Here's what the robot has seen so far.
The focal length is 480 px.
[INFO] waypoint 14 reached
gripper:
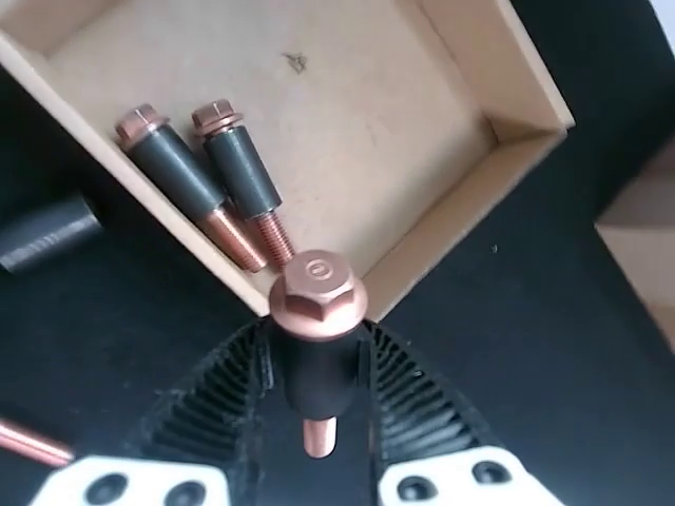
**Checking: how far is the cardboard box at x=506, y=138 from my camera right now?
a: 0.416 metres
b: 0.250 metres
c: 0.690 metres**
b: 0.250 metres

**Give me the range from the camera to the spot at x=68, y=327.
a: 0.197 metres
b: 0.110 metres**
a: 0.197 metres

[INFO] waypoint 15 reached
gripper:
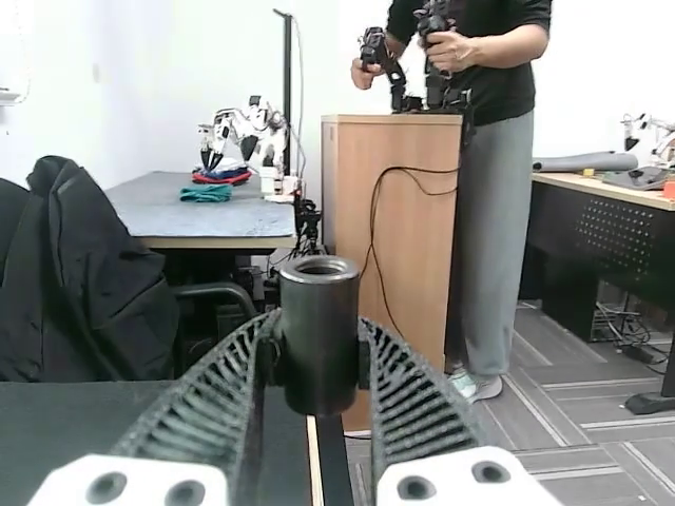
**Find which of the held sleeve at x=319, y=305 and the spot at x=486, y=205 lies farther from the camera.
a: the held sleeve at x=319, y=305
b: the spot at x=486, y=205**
b: the spot at x=486, y=205

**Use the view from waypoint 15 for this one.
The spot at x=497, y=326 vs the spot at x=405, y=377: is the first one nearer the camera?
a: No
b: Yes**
a: No

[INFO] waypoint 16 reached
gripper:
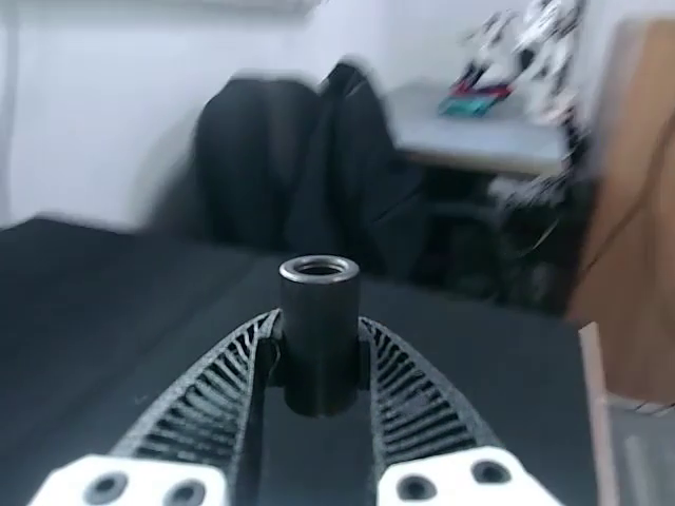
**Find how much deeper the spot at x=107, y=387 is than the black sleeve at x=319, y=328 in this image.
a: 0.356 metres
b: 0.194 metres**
b: 0.194 metres

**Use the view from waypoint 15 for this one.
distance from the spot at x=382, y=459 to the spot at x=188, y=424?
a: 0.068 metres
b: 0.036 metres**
b: 0.036 metres

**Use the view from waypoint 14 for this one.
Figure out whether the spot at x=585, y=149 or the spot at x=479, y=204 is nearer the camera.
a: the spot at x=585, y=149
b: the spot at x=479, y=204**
b: the spot at x=479, y=204

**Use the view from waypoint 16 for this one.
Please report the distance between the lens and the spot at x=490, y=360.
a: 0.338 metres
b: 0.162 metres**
a: 0.338 metres

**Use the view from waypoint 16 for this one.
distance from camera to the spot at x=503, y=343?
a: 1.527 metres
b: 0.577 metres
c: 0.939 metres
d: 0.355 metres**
d: 0.355 metres

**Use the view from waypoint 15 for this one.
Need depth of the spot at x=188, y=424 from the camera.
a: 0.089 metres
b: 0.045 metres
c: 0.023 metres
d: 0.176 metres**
a: 0.089 metres

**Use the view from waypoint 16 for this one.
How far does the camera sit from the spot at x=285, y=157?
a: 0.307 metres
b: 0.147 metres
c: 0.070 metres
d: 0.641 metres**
d: 0.641 metres

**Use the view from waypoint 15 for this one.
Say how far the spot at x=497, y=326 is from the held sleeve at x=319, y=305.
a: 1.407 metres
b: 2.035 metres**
a: 1.407 metres

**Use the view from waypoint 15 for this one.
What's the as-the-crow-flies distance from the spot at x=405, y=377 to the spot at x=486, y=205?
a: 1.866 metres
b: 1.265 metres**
b: 1.265 metres

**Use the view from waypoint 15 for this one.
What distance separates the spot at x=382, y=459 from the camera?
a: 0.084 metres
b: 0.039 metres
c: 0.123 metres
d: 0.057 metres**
a: 0.084 metres

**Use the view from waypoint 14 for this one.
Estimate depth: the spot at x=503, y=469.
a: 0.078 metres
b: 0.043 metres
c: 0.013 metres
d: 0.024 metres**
a: 0.078 metres

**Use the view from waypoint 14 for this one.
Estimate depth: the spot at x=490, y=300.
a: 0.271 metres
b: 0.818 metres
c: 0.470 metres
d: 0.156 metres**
a: 0.271 metres

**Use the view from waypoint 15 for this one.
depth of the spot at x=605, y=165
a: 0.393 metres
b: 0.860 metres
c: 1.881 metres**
c: 1.881 metres

